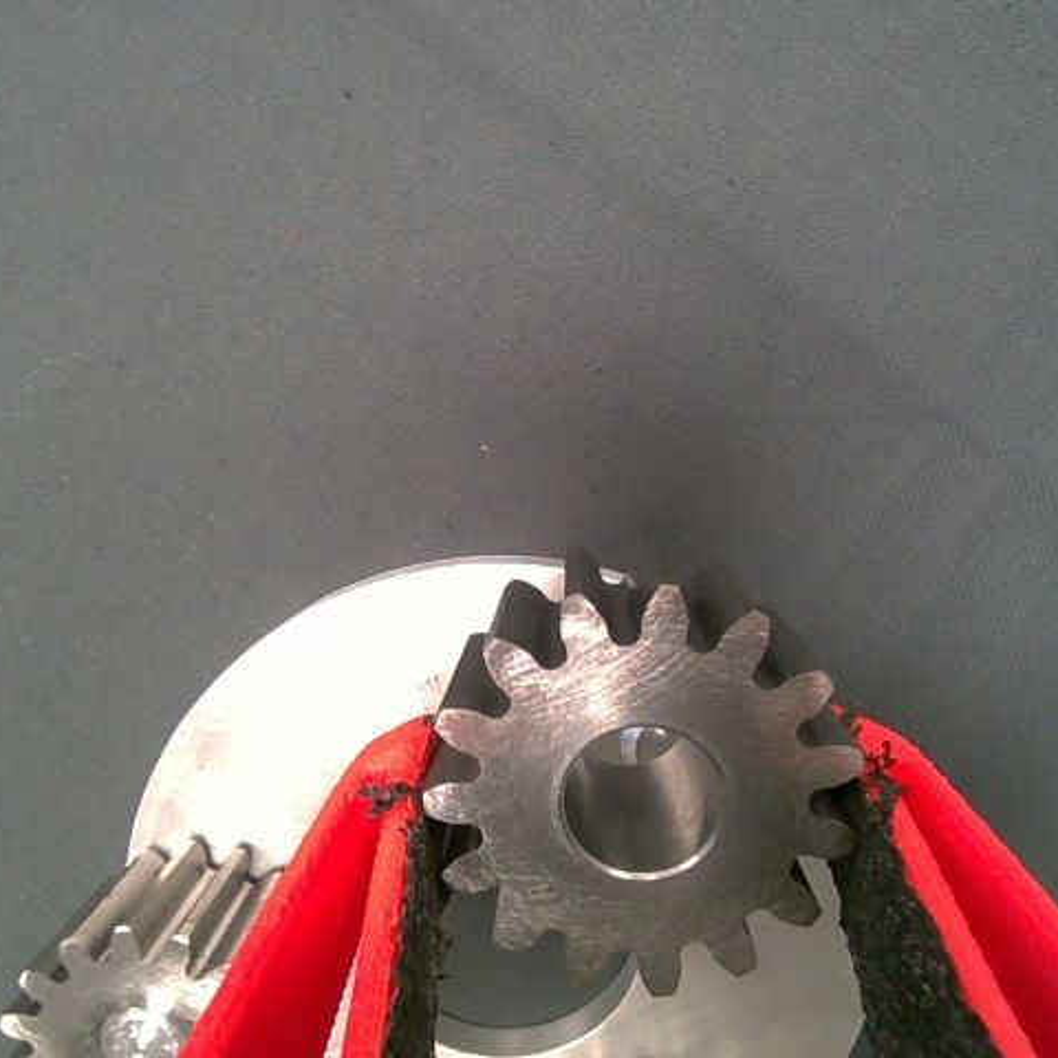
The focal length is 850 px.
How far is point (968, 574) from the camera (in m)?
0.15
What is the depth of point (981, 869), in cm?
6.8
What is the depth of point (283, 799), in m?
0.14
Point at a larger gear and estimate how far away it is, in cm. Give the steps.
Position in the image: (609, 814)
Edges: (440, 714), (851, 833)
Size in pixels = √((851 - 440)² + (833 - 714)²) = 428 px
True size ≈ 3.9 cm
Depth = focal length · true size / size in pixels = 850 · 3.9 / 428 = 7.7 cm
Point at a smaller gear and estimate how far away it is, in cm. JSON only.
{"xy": [144, 959], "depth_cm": 12.2}
